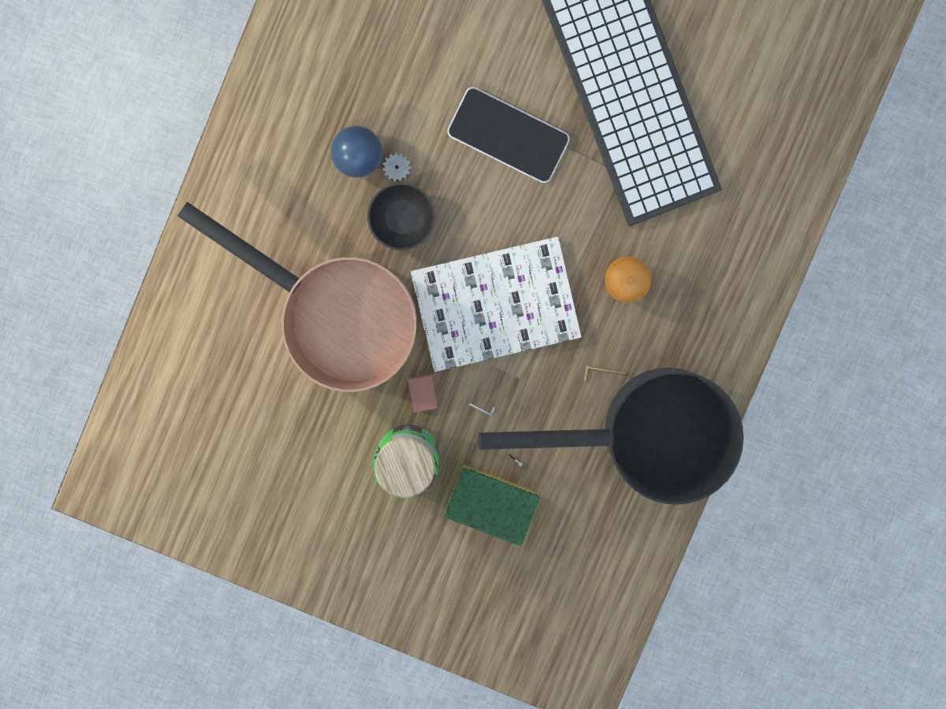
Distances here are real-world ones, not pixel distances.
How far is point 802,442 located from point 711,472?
841 mm

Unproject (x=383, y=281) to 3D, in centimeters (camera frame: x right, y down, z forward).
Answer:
(-11.8, -9.6, 200.0)

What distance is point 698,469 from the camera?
202.2 centimetres

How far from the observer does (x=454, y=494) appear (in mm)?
1995

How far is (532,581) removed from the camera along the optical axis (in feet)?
6.681

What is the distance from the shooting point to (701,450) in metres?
2.020

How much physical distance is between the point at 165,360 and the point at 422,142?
1.459 feet

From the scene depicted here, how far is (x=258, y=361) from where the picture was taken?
201.4cm

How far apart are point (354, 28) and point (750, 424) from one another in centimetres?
118.8

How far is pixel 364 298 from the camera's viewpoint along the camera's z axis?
6.567 feet

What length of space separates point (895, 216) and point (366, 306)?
3.952 feet

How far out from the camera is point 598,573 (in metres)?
2.036

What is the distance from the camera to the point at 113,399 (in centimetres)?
201.7

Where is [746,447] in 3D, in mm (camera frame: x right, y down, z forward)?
(503, 170, 2799)
